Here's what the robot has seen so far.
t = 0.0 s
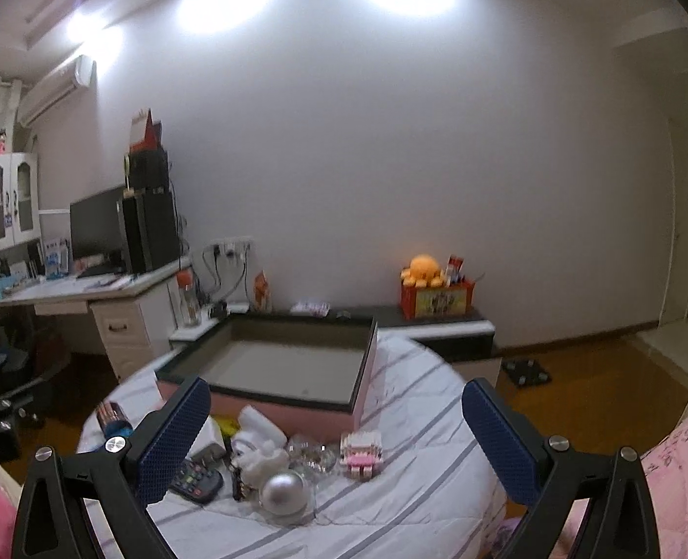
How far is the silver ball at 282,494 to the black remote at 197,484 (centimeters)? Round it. 10
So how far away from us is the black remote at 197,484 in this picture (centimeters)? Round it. 22
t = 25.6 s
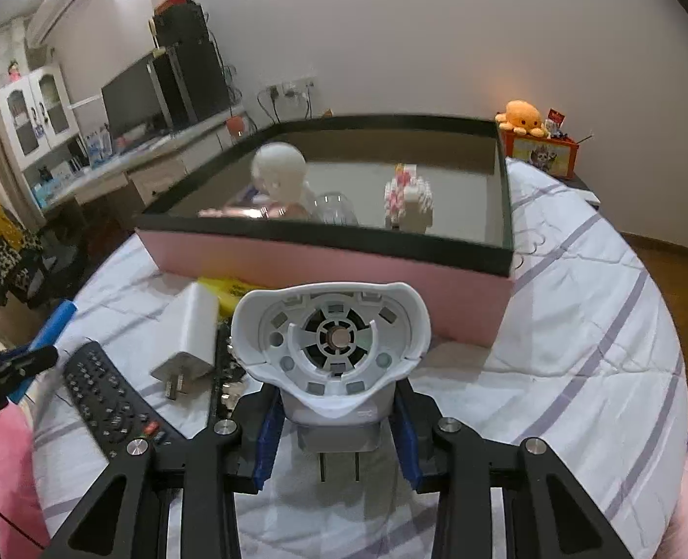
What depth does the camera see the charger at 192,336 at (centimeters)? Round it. 14
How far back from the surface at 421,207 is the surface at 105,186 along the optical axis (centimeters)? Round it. 83
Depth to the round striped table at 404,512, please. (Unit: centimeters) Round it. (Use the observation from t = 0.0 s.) 20
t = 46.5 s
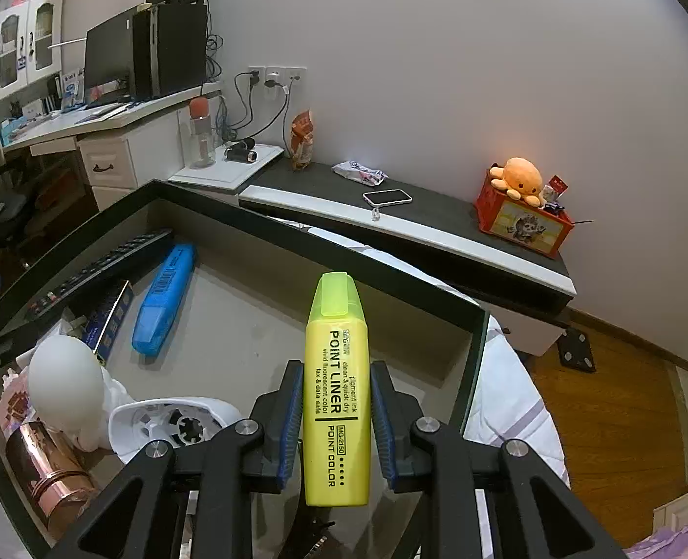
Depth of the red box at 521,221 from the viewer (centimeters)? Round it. 87
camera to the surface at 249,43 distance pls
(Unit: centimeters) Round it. 87
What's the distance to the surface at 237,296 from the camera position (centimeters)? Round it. 21
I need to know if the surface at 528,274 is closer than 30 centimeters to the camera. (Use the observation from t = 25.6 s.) yes
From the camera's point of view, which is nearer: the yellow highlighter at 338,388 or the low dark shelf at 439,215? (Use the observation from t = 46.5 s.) yellow highlighter
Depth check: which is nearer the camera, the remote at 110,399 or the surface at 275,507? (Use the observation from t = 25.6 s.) surface at 275,507
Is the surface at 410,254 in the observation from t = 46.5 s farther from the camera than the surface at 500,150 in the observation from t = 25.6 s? yes
